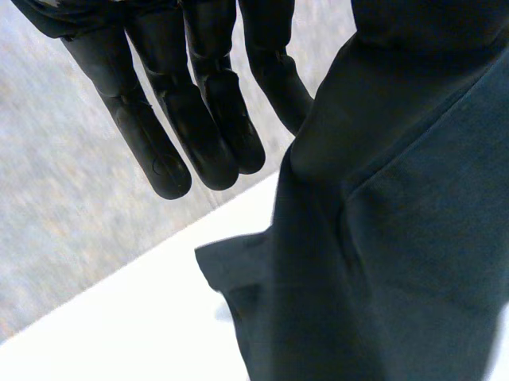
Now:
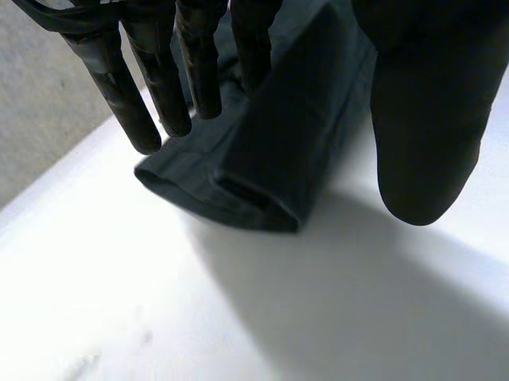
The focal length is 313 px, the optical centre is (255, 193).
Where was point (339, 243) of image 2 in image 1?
out of view
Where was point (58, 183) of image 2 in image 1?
[87, 315]
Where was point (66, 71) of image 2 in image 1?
[124, 210]
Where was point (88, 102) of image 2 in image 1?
[134, 236]
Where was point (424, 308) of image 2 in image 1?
out of view
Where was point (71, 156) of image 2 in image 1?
[105, 285]
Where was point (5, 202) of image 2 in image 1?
[27, 325]
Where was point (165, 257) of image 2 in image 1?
out of view
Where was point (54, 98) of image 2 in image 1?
[107, 231]
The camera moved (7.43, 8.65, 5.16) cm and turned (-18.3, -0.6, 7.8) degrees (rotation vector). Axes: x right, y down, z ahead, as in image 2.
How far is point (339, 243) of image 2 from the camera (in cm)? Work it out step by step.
In image 1: out of view, so can't triangulate
Depth ≈ 29.6 cm
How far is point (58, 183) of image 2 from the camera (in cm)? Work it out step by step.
In image 1: (87, 315)
Lens distortion: small
Corrected for the turn = (87, 315) rotated by (18.3, 0.6, -7.8) degrees = (114, 229)
Parallax in x = 114 − 58 = 56 px
Pixels from centre = 114 − 255 = -141 px
Depth = (focal length × move right − pixels from centre × move ahead) ÷ parallax = (313 × 7.43 − (-141) × 5.16) ÷ 56 = (2325.59 − (-727.56)) ÷ 56 = 3053.15 ÷ 56 = 54.5 cm
